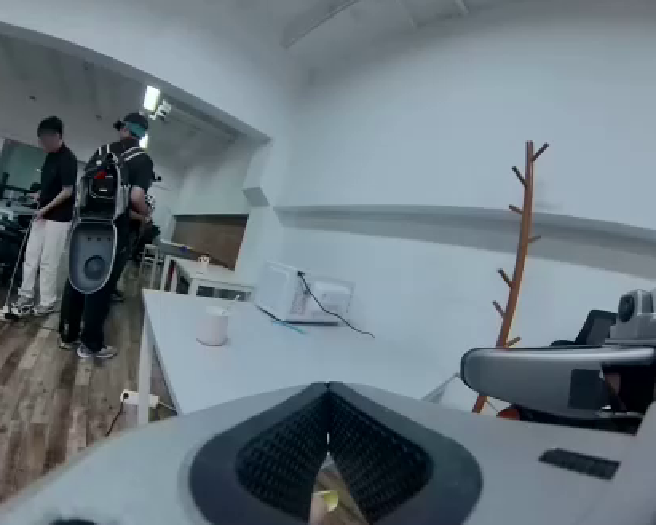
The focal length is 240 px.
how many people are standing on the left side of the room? two people
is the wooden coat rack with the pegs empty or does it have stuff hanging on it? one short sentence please the coat rack is empty, with nothing hanging on its pegs.
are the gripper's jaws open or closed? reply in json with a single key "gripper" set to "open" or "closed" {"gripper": "closed"}
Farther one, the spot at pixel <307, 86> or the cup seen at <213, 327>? the spot at pixel <307, 86>
